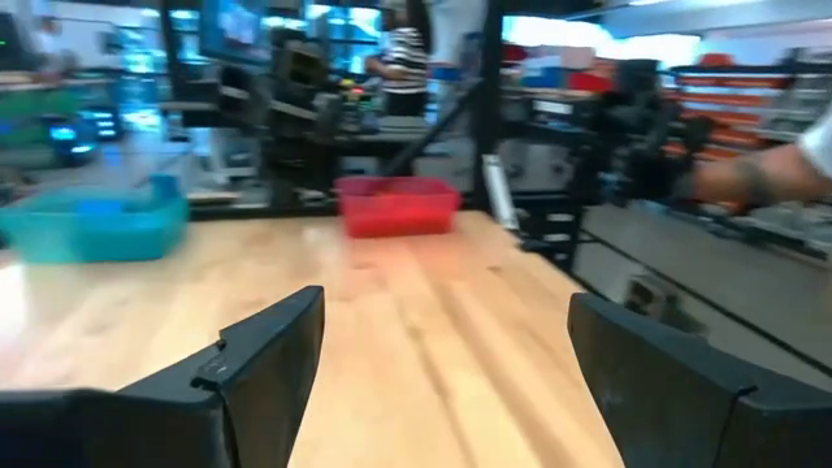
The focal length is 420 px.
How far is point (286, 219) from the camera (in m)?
0.728
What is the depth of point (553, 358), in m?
0.397
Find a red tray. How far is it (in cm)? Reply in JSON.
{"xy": [408, 208], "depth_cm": 66.4}
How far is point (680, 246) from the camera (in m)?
2.992
